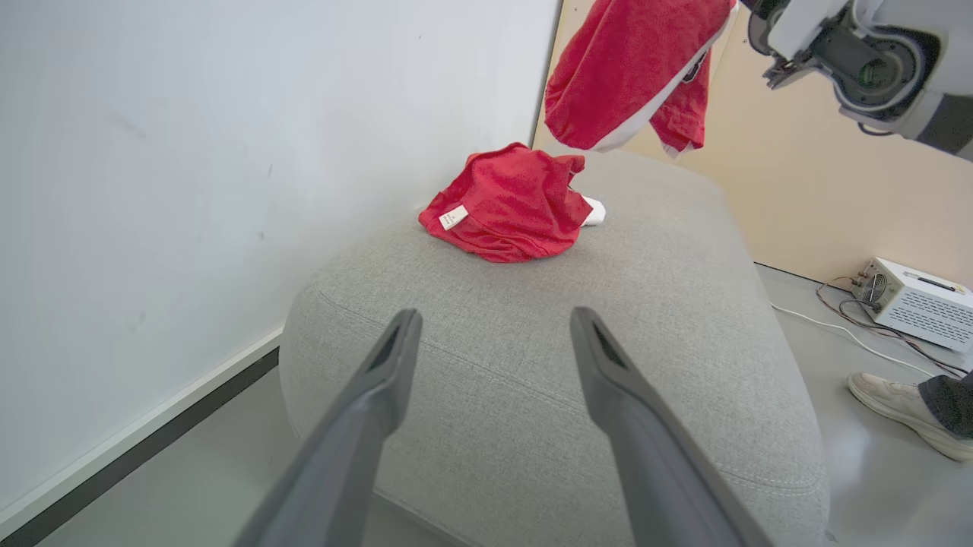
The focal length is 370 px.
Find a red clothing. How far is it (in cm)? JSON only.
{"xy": [528, 211], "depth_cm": 39.4}
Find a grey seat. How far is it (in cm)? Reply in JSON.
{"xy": [498, 464], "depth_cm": 31.9}
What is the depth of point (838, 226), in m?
1.28
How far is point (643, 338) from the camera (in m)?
0.35
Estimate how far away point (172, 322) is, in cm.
49.0
